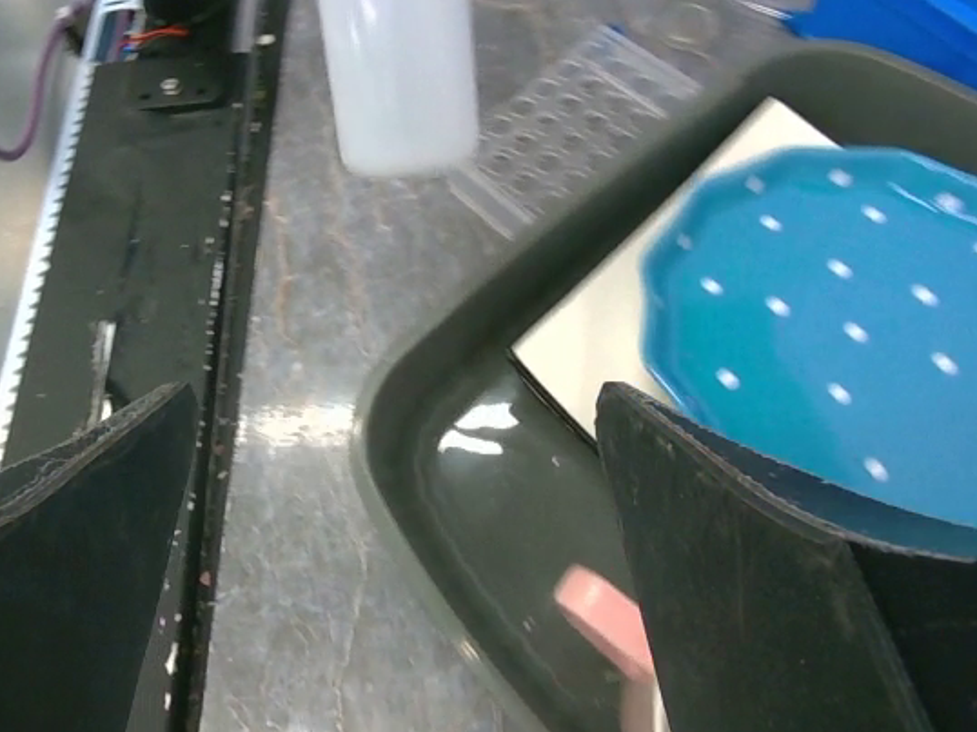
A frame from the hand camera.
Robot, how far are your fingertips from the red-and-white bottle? I can't answer that: there isn't a red-and-white bottle in the photo.
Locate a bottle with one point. 393,19
